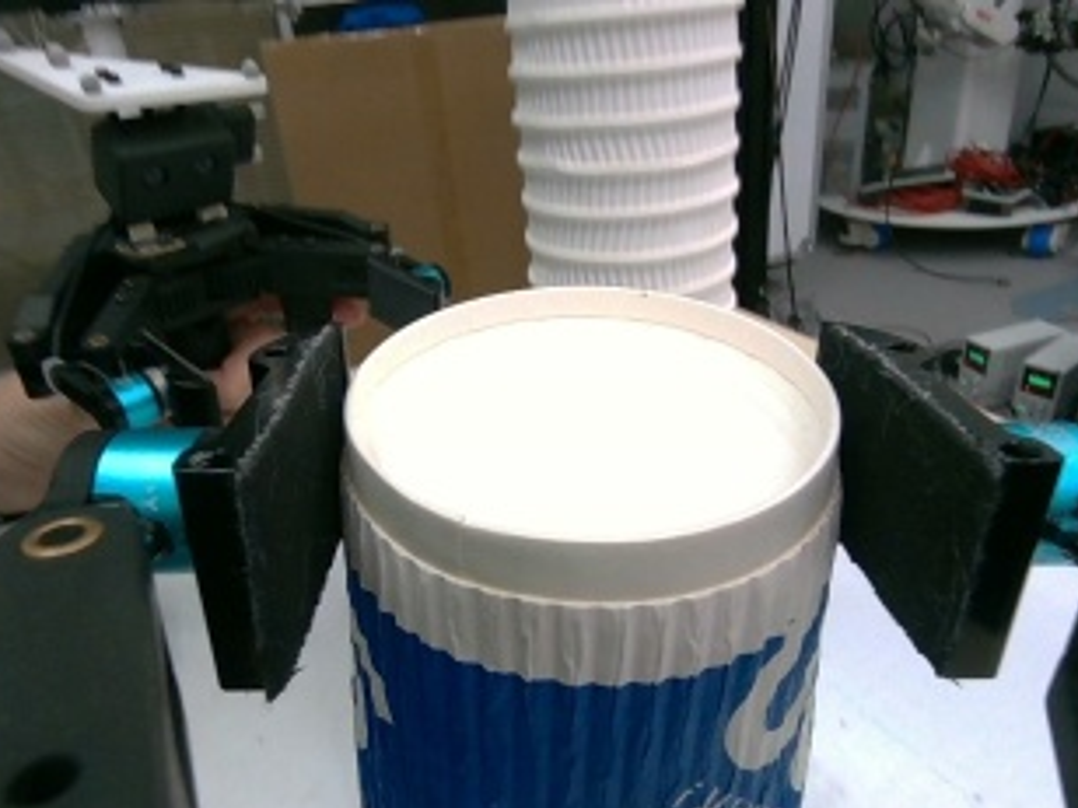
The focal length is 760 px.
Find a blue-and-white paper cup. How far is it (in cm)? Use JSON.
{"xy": [596, 428], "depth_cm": 9.1}
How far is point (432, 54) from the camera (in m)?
1.762
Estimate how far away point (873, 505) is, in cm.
9.2
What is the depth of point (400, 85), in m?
1.775
